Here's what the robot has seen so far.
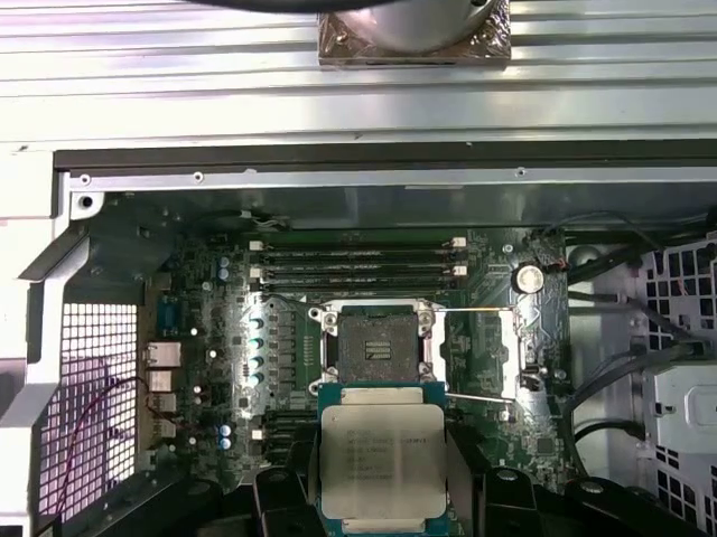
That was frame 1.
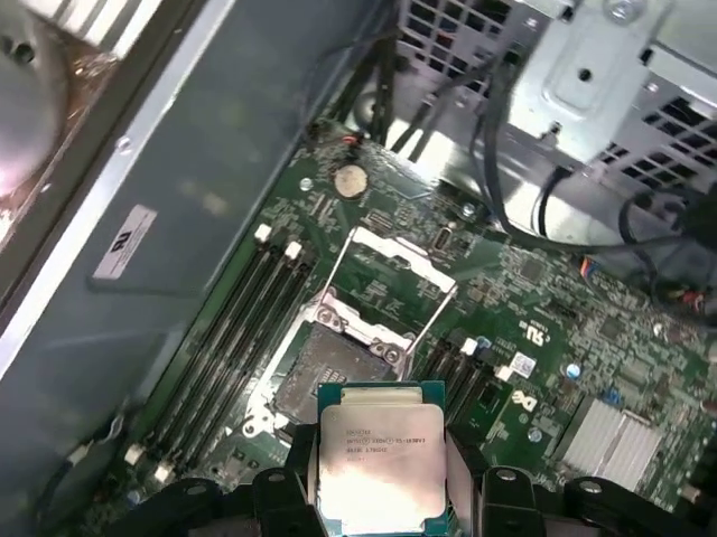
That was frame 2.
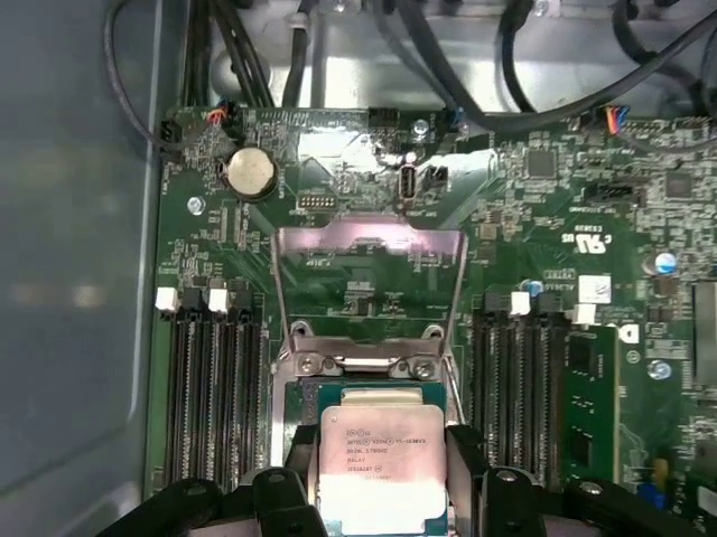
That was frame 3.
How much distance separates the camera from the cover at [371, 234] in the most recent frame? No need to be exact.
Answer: 187 mm
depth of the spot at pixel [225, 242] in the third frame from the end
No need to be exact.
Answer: 340 mm
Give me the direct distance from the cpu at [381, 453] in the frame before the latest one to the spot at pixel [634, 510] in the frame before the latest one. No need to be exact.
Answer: 77 mm
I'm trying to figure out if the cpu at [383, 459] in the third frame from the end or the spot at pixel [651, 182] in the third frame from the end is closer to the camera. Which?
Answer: the cpu at [383, 459] in the third frame from the end
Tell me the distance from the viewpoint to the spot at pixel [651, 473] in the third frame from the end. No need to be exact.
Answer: 332 mm
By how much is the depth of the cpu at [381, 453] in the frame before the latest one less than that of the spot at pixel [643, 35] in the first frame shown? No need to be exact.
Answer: 220 mm
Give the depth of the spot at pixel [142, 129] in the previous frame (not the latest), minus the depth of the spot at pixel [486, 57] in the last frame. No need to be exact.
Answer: -78 mm
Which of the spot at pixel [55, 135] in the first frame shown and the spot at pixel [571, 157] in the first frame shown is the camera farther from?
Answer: the spot at pixel [55, 135] in the first frame shown
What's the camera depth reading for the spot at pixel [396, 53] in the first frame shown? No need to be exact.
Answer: 363 mm
